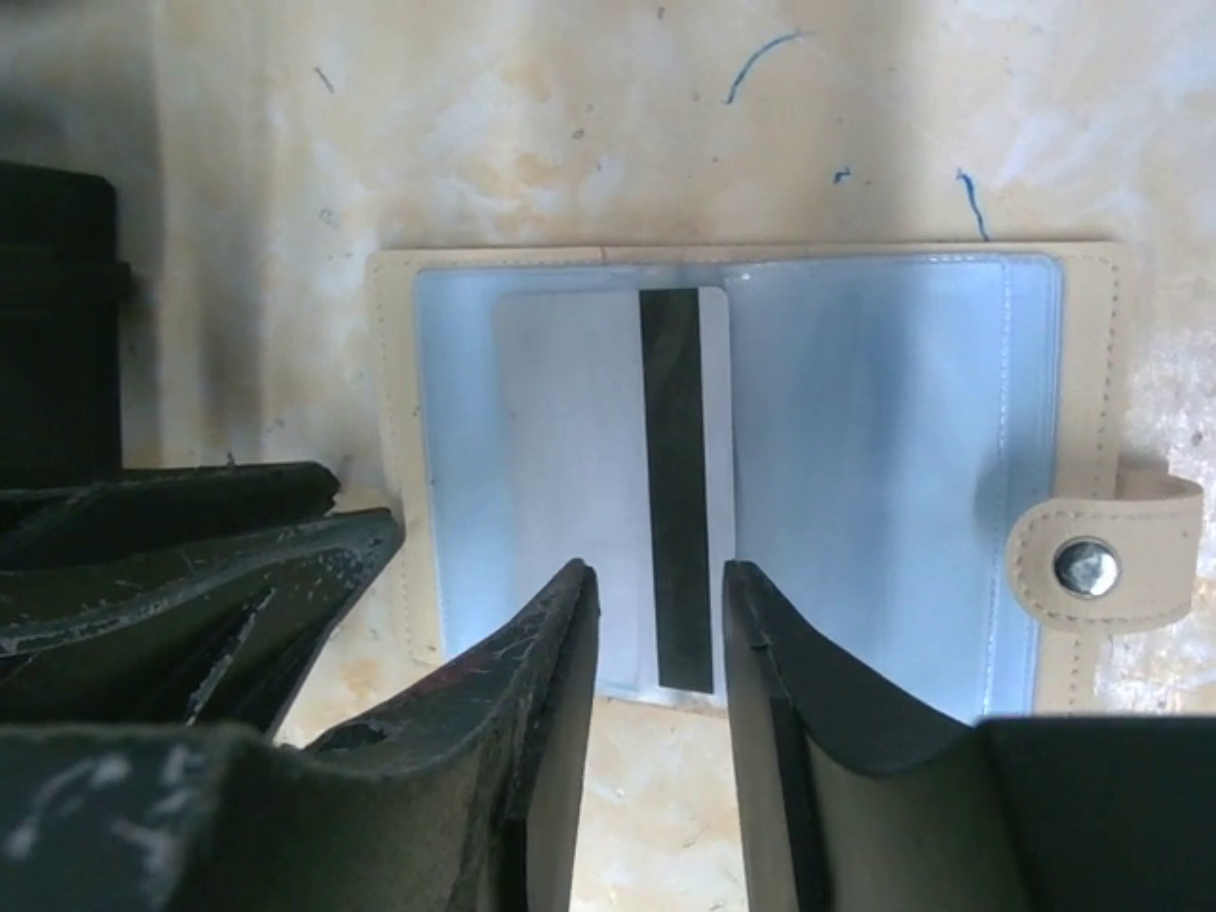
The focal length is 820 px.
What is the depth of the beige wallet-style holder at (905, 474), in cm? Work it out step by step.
Physical size ≈ 17.5 cm
Edges: (390, 487), (1181, 479)
Apparent size = √((1181 - 390)² + (487 - 479)²) = 791 px
Depth = focal length × physical size / apparent size = 820 × 17.5 / 791 = 18.1 cm
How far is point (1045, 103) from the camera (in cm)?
14.7
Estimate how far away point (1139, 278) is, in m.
0.147
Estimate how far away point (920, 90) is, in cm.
15.3
